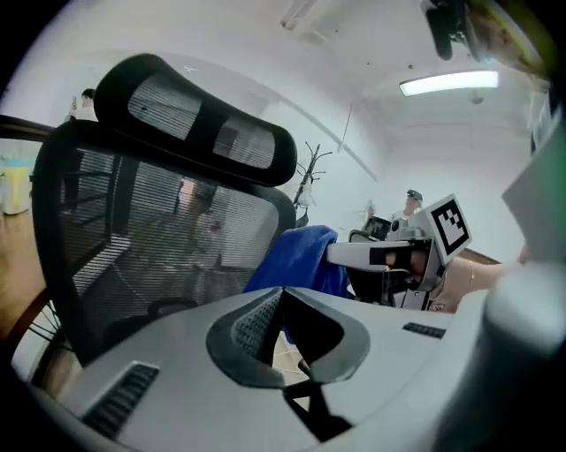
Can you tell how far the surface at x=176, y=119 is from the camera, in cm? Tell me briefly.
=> The depth of the surface at x=176, y=119 is 14.7 cm.
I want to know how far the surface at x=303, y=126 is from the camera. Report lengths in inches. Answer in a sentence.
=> The camera sees the surface at x=303, y=126 at a depth of 55.7 in.
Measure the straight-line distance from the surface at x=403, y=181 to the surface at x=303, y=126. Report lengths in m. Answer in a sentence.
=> The vector from the surface at x=403, y=181 to the surface at x=303, y=126 has a length of 2.205 m.
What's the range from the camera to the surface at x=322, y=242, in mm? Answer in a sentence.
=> The distance from the camera to the surface at x=322, y=242 is 156 mm.
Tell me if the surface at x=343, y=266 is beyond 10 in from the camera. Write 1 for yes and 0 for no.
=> 0
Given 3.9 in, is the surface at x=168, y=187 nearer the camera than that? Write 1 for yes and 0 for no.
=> 0
